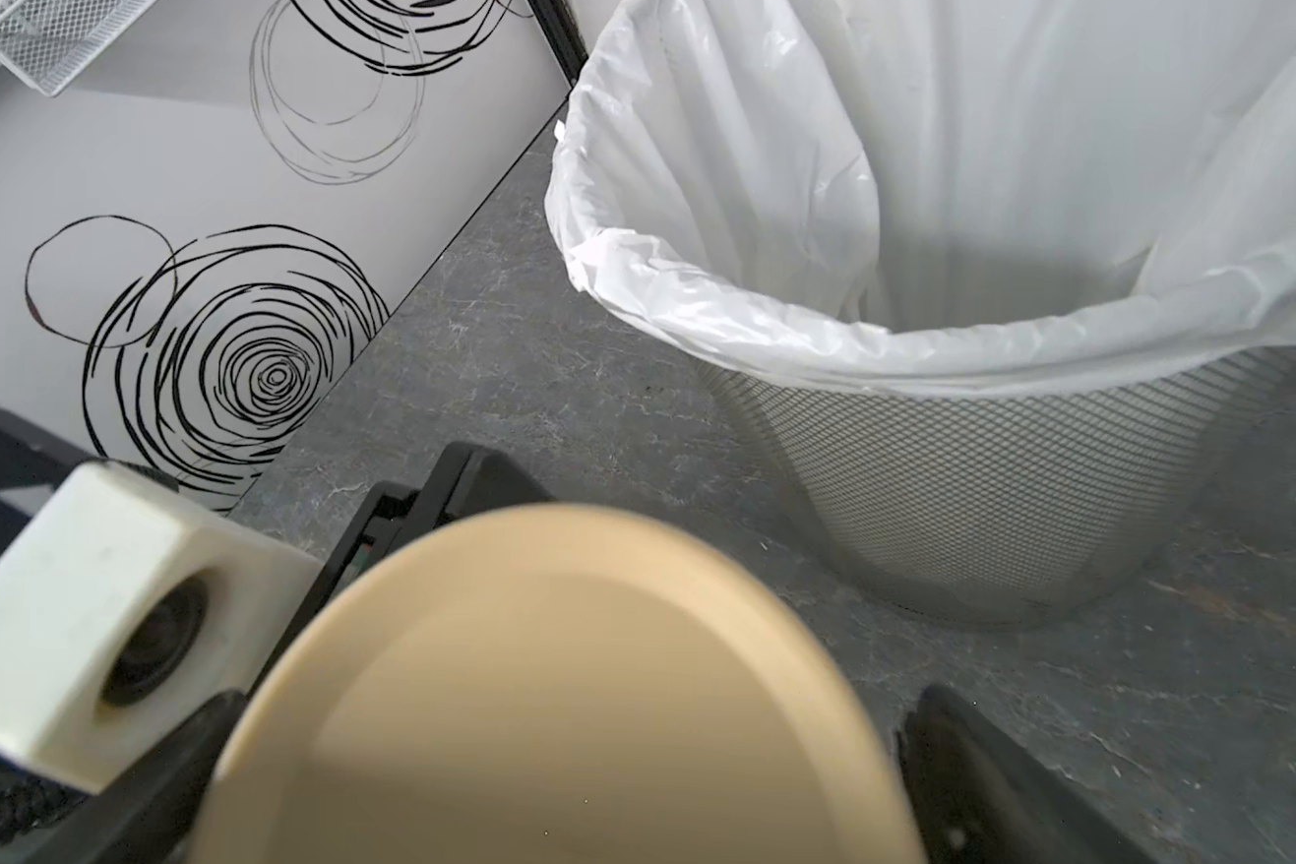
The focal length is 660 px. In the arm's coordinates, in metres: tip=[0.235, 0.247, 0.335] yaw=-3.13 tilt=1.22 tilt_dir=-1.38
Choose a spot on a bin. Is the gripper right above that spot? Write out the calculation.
Bin: pixel (988, 493)
Spot straight below the gripper: (588, 721)
Gap right in the picture ≈ 0.080 m
Gap up in the picture ≈ 0.086 m
Picture right, in the arm's axes = (cos(yaw), sin(yaw)) = (cos(-3.13), sin(-3.13)) = (-1.000, -0.012)
Picture up, in the arm's axes = (-sin(yaw), cos(yaw)) = (0.012, -1.000)
Move = gap right · picture right + gap up · picture up = 0.080 · (-1.000, -0.012) + 0.086 · (0.012, -1.000) = (-0.079, -0.087) m
Goal = tip + move = (0.235, 0.247) + (-0.079, -0.087) = (0.156, 0.160) m
Distance to move = √((-0.079)² + (-0.087)²) = 0.118 m
Lined up (within 0.02 m)? 0.118 ≥ 0.02, so no
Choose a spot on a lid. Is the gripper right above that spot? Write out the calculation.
Lid: pixel (559, 728)
Spot straight below the gripper: (588, 721)
Gap right in the picture ≈ 0.005 m (measured parallel to the ground, though from here the point appears left of the landing spot)
Gap up in the picture ≈ -0.006 m
Picture right, in the arm's axes = (cos(yaw), sin(yaw)) = (cos(-3.13), sin(-3.13)) = (-1.000, -0.012)
Picture up, in the arm's axes = (-sin(yaw), cos(yaw)) = (0.012, -1.000)
Move = gap right · picture right + gap up · picture up = 0.005 · (-1.000, -0.012) + (-0.006) · (0.012, -1.000) = (-0.005, 0.006) m
Goal = tip + move = (0.235, 0.247) + (-0.005, 0.006) = (0.230, 0.253) m
Distance to move = √((-0.005)² + 0.006²) = 0.008 m
Lined up (within 0.02 m)? 0.008 < 0.02, so yes
